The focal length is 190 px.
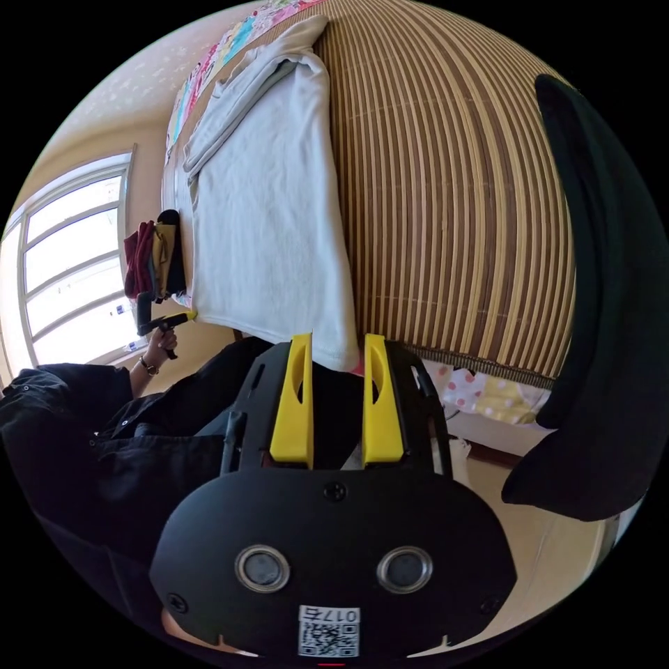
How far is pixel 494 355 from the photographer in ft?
0.525

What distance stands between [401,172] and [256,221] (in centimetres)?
23.9

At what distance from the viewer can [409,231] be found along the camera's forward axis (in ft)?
0.552

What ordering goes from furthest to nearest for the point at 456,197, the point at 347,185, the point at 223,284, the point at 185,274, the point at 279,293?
the point at 185,274
the point at 223,284
the point at 279,293
the point at 347,185
the point at 456,197

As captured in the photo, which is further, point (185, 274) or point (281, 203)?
point (185, 274)

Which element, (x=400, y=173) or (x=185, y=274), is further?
(x=185, y=274)

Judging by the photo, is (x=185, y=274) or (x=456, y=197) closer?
(x=456, y=197)

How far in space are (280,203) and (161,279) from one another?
2.795 feet

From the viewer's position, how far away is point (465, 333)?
0.562 feet

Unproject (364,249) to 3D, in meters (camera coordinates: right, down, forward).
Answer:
(0.035, -0.100, 0.199)

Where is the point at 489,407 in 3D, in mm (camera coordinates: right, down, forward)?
(184, 77, 178)

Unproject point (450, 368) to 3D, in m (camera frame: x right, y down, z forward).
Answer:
(0.133, 0.031, 0.196)

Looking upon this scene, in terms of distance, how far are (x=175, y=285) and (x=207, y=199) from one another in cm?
56.9

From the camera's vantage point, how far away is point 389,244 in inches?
7.21

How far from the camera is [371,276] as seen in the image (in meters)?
0.206

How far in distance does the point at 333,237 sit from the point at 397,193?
0.272 feet

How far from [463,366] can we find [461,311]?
61 mm

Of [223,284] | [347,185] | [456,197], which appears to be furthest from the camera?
[223,284]

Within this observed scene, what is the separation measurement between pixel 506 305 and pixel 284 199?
0.294 meters

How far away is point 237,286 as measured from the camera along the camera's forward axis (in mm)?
373

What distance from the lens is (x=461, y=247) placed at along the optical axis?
14.7cm

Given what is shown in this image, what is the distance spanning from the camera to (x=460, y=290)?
161 mm

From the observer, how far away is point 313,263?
0.746 ft
